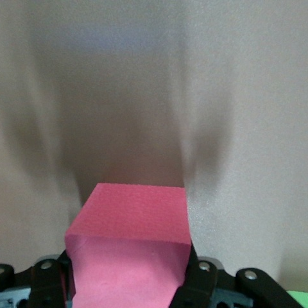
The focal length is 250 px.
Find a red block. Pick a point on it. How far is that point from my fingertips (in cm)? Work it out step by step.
Where the fingertips would meet: at (134, 250), depth ≈ 16.4 cm
Red block: at (132, 234), depth ≈ 11.5 cm
Ahead = object depth - fingertip depth = 11.5 - 16.4 = -4.9 cm
Right of the fingertips ≈ 0.2 cm
Down from the fingertips ≈ -2.6 cm
Straight-line distance = √(ahead² + right² + down²) = √((-4.9)² + 0.2² + (-2.6)²) = 5.6 cm
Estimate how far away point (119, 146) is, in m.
0.162
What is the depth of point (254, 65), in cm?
14.2
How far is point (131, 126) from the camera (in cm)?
15.7
